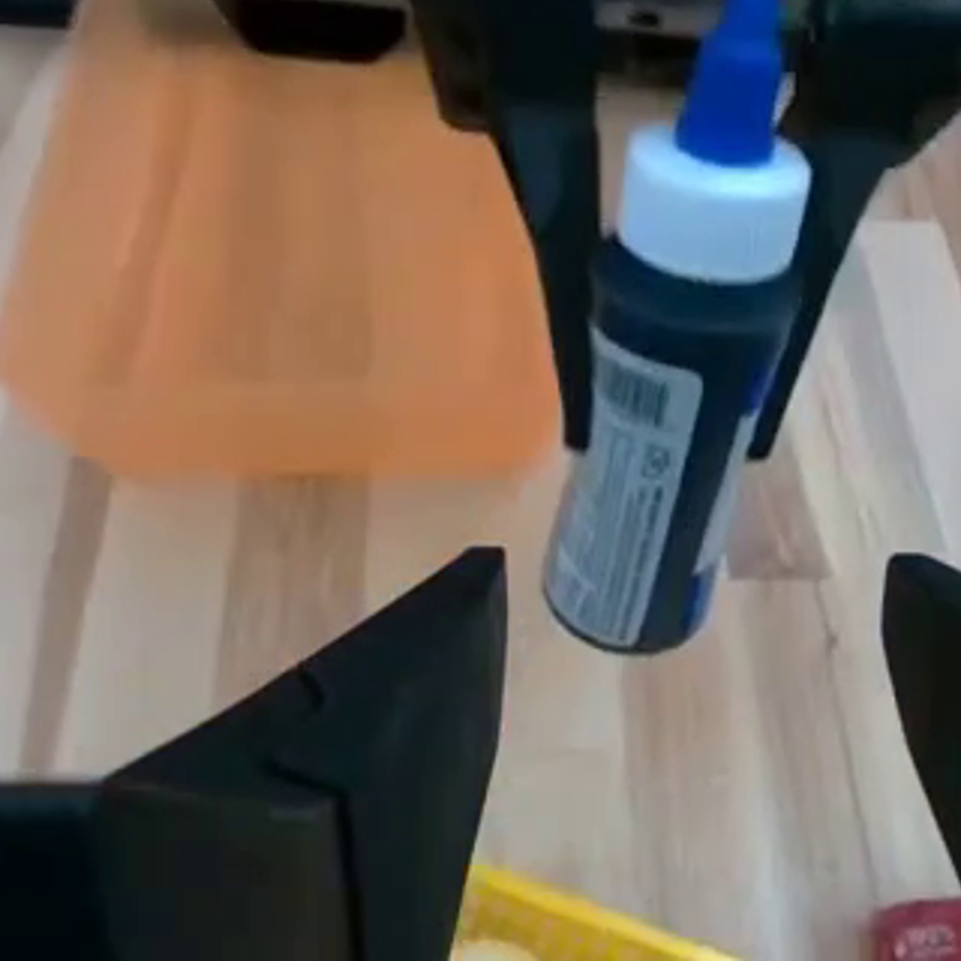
Should the gripper translate right or left in the image frame to decrease separation from the yellow basket at (524,914)?
left
which direction in depth does the blue-capped bottle travel to get to the yellow basket at (524,914): farther from the camera or closer to it?
farther
Relative to the blue-capped bottle, which way is the yellow basket at (524,914) in the photo: right or left?
left
